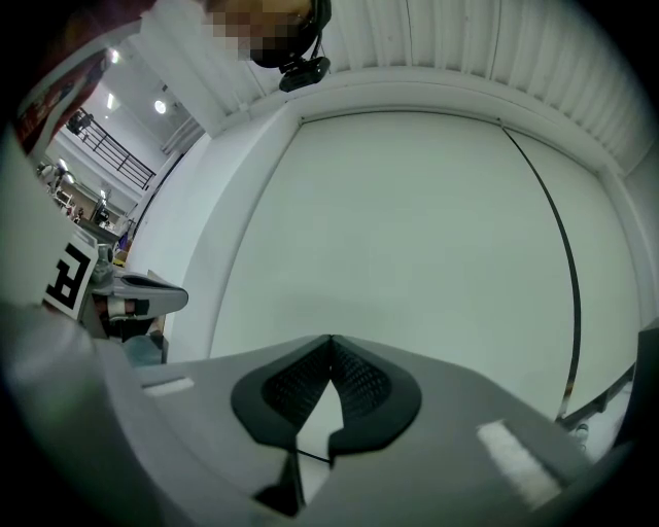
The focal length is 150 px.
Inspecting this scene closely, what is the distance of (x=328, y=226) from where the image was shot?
634mm

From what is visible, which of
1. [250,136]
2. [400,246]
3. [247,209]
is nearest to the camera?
[400,246]

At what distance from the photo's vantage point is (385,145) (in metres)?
0.733

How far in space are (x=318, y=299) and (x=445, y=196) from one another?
0.668 m

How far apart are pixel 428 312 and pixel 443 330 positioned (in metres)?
0.076

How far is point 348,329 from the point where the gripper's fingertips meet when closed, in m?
0.414

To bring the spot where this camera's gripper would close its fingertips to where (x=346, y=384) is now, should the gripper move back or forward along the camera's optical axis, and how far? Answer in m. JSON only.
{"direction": "back", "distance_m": 0.019}

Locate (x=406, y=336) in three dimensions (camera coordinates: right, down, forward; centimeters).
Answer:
(23.2, 23.0, 42.4)

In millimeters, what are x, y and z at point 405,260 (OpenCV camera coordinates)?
(256, -2, 504)

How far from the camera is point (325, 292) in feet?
1.778

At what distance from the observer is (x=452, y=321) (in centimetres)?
39.6

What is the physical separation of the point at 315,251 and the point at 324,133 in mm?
952

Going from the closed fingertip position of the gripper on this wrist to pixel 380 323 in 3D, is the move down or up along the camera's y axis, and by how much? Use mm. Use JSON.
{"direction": "down", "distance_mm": 144}

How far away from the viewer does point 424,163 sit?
62.5cm

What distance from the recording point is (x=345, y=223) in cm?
61.8

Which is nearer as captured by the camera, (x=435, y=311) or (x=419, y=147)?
(x=435, y=311)

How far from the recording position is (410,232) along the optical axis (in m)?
0.533

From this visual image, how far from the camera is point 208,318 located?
24.18 inches

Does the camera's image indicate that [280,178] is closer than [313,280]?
No

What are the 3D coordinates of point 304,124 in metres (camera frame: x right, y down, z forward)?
(-0.234, -1.221, 1.102)

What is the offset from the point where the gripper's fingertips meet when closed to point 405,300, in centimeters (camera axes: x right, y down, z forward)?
(24.5, 7.1, 35.6)

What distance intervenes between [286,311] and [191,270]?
1.524ft

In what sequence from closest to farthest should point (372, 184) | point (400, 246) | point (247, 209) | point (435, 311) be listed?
1. point (435, 311)
2. point (400, 246)
3. point (372, 184)
4. point (247, 209)

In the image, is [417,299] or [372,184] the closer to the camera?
[417,299]

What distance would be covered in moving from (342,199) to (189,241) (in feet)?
2.490

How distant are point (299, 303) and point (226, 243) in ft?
1.646

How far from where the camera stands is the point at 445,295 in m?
0.429
